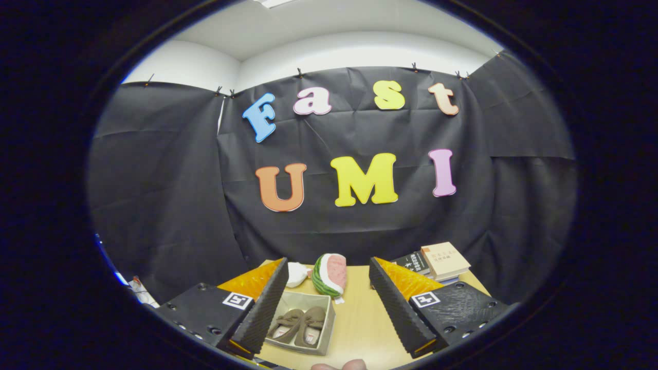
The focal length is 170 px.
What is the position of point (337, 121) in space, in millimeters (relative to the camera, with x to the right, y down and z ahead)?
(23, -431, 865)

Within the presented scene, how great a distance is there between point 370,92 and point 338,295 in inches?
47.13

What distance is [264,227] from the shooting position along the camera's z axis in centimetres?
95.8

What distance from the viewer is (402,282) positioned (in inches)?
3.63

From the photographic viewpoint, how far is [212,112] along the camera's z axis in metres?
0.829

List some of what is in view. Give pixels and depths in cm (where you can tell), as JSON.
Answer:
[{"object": "open grey storage box", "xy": [327, 321]}, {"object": "watermelon-slice plush", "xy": [330, 274], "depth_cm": 58.4}, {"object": "wooden table", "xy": [365, 318]}]

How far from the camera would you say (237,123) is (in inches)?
37.45

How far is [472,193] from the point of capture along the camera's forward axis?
0.767 m

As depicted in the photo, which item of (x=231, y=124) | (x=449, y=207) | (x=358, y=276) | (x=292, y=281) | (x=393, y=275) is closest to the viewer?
(x=393, y=275)

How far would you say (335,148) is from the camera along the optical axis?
0.887 m

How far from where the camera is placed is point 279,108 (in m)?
0.901

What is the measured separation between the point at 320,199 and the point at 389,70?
1.083 metres

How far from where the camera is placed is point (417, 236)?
0.861 metres

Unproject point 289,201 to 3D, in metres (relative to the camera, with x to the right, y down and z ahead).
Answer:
(-0.260, 0.090, 0.939)

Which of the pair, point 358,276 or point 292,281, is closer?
point 292,281

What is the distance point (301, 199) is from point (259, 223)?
1.128 feet

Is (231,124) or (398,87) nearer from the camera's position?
(398,87)

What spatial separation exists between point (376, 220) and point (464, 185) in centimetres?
62.0
